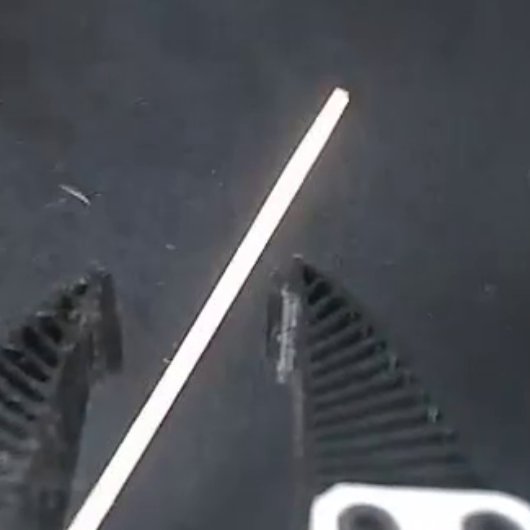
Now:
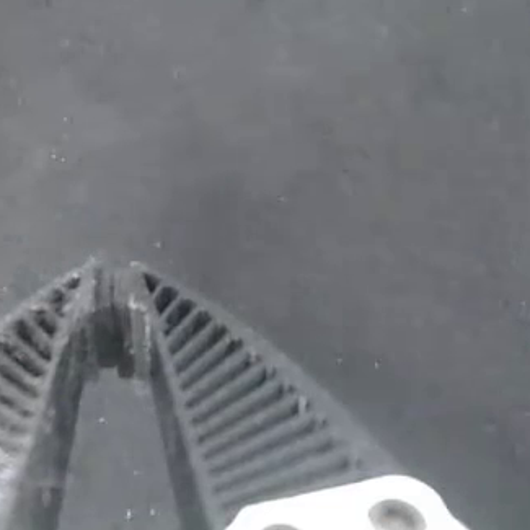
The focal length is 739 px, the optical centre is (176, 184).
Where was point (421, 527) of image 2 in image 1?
on the gripper
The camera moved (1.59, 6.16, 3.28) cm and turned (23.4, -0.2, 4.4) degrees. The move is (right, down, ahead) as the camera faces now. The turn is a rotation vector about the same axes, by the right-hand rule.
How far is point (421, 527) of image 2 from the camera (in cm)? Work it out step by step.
Same point in image 1: it moves with the camera, so can't triangulate
Estimated depth ≈ 7.8 cm
